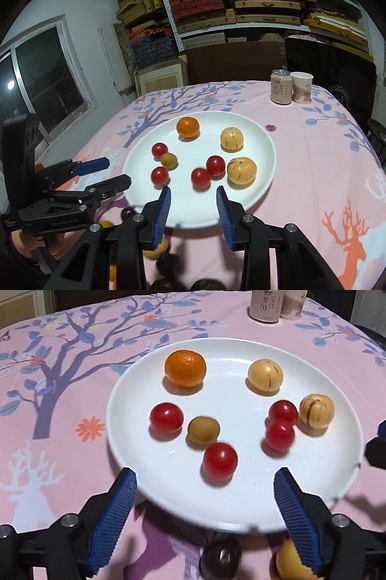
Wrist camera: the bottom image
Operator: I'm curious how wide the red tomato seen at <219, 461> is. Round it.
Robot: ~3 cm.
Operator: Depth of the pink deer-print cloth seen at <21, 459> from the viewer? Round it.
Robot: ~20 cm.
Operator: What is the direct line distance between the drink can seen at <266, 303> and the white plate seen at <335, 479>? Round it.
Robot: ~37 cm.
